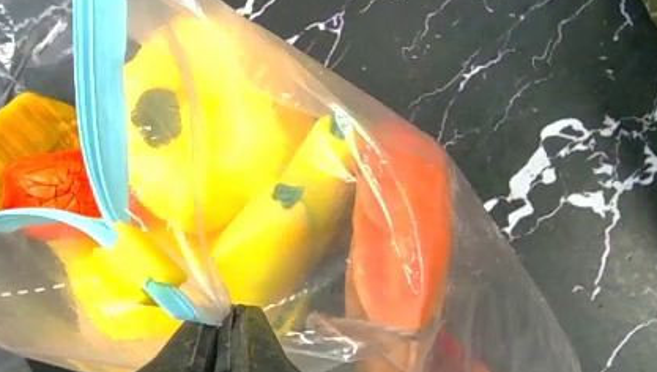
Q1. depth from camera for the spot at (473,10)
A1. roughly 0.393 m

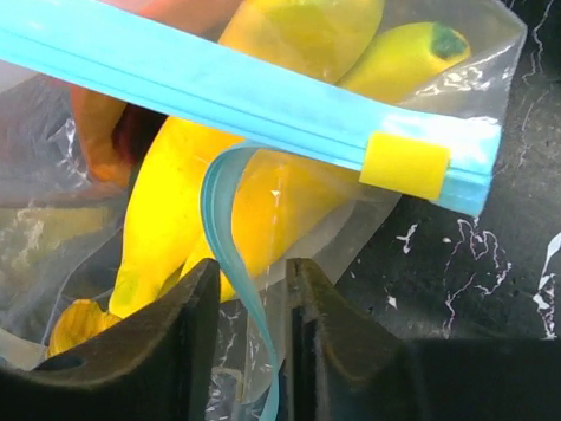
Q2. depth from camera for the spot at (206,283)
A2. roughly 0.125 m

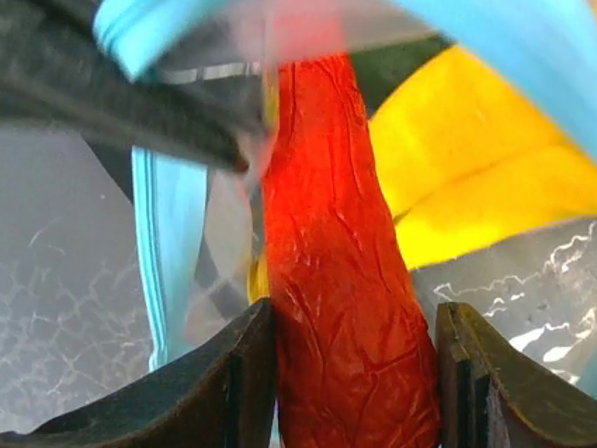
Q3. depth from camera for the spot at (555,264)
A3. roughly 0.292 m

